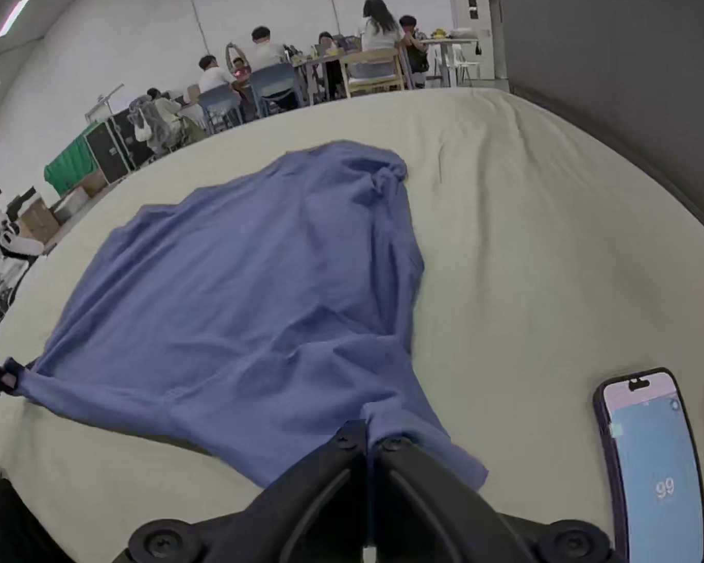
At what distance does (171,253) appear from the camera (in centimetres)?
39.1

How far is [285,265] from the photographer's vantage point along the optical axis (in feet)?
0.978

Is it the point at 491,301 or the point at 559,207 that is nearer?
the point at 491,301

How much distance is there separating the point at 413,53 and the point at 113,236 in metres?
4.059

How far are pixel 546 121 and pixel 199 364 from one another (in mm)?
829

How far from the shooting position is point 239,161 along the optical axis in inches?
27.00

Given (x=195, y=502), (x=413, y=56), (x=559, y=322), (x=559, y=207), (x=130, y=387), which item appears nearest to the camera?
(x=195, y=502)

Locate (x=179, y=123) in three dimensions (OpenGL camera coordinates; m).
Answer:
(-2.289, 2.106, -3.119)

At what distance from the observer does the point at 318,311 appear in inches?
8.75

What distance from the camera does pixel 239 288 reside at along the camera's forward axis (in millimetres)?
292

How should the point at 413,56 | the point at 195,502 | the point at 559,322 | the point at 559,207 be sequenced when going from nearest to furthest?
1. the point at 195,502
2. the point at 559,322
3. the point at 559,207
4. the point at 413,56

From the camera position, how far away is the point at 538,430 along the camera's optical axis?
0.143 m

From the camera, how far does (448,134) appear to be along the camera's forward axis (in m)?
0.528

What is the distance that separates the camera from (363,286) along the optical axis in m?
0.240

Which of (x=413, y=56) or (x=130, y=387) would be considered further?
(x=413, y=56)

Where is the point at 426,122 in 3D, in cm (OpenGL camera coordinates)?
(16.8, 37.3, -61.1)

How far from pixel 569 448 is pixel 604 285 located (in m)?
0.160

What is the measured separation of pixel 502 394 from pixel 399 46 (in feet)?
10.099

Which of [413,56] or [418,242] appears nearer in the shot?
[418,242]

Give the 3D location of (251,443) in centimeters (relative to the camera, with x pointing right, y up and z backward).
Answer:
(-6.4, -9.9, -15.8)

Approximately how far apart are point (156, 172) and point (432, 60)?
4.322 metres

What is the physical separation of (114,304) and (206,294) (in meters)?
0.190

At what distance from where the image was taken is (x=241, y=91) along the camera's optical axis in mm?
2919
